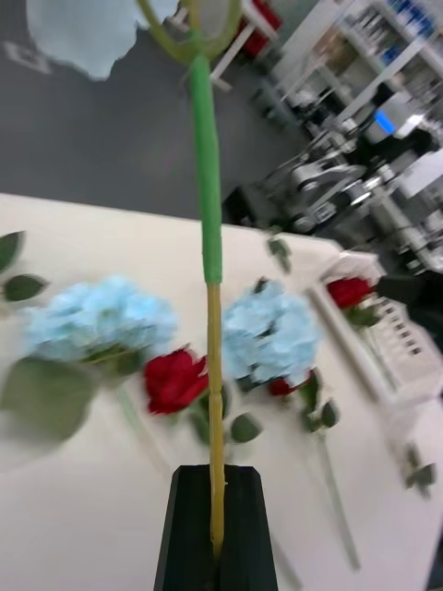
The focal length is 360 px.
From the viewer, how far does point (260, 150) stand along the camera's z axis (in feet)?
13.357

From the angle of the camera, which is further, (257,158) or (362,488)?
(257,158)

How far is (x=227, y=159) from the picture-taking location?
10.906 feet

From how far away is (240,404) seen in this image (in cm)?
52.2

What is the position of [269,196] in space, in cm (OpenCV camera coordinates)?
(39.3, -79.0, 287.4)

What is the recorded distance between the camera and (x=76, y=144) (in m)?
1.987

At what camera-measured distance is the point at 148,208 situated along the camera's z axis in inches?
82.00

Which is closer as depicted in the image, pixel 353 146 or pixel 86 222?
pixel 86 222

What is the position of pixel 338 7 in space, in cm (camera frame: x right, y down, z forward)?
(193.4, -469.9, 583.4)

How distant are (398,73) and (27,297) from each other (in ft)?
22.273

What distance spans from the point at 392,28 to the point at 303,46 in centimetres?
143.5

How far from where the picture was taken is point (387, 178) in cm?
213.3

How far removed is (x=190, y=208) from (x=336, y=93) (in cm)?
494.1

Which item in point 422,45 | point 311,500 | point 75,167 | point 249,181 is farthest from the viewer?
point 422,45

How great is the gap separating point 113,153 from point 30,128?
48.5cm

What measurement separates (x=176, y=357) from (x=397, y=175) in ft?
7.169

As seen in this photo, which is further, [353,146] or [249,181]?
[249,181]

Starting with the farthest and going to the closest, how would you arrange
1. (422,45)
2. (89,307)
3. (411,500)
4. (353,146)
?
(422,45) > (353,146) > (411,500) > (89,307)

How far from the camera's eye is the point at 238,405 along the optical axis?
0.517 metres

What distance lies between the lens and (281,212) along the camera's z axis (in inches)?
107.11

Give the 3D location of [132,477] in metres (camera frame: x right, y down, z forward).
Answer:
(-0.088, 0.185, 0.364)

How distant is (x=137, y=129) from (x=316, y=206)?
4.465ft

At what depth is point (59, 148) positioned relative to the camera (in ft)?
6.177
